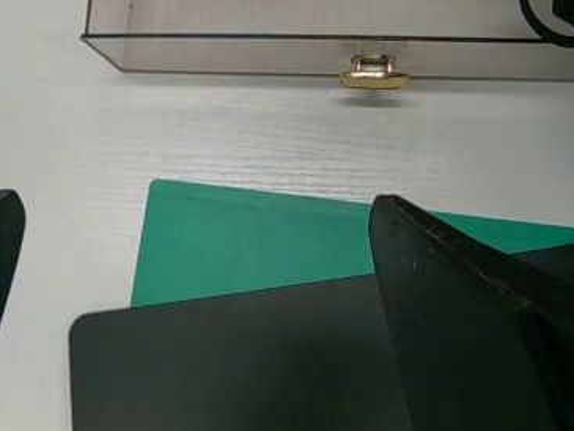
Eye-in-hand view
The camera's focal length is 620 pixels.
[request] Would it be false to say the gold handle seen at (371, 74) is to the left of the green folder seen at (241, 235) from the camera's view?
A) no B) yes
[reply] B
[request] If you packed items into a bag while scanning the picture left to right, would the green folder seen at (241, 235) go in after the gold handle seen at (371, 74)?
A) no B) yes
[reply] A
